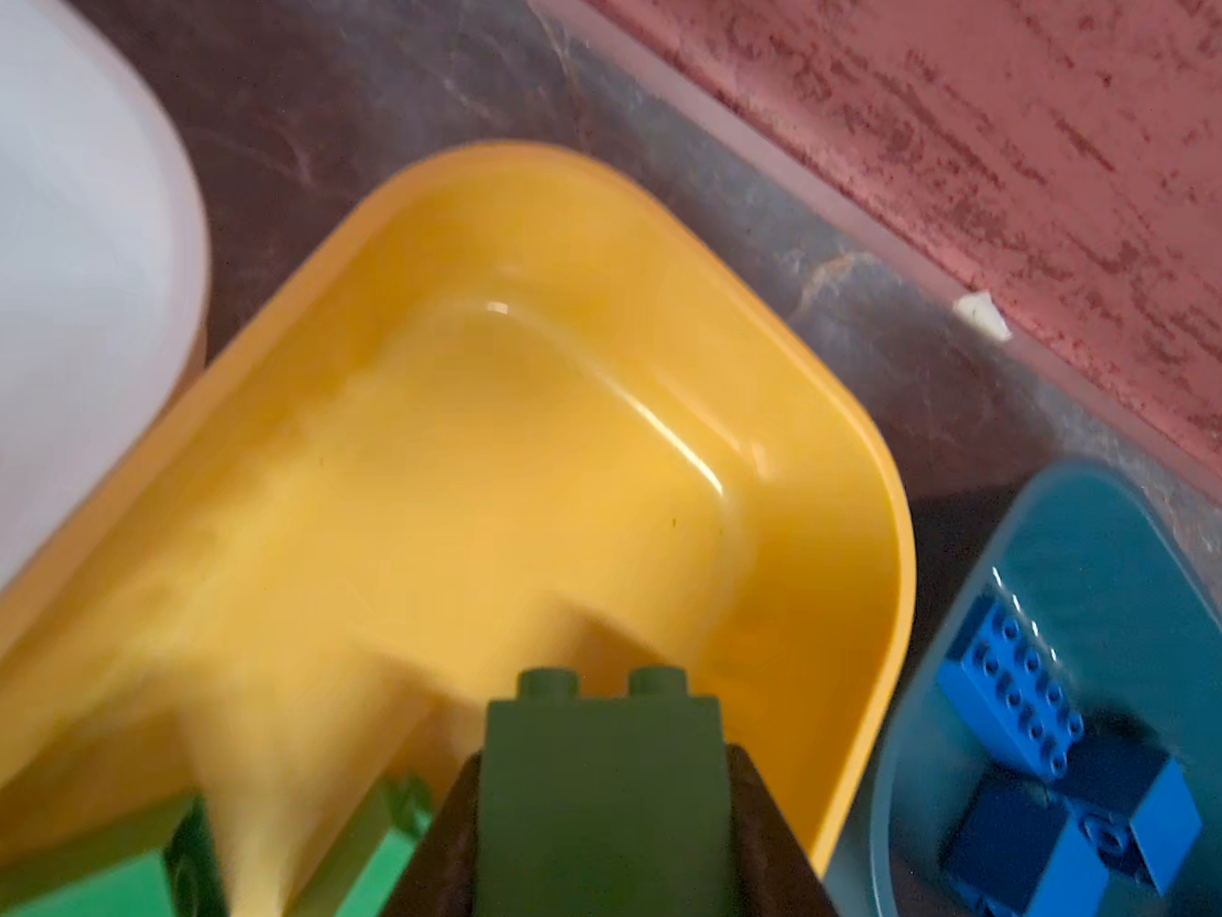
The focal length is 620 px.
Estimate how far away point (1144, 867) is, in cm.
24.4
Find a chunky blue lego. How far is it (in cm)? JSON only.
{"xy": [998, 678], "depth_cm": 23.4}
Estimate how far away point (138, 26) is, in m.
0.167
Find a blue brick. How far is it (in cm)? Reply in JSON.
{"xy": [1127, 792], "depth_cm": 24.5}
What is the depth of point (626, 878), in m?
0.074
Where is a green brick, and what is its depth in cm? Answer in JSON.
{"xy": [607, 873], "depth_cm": 7.4}
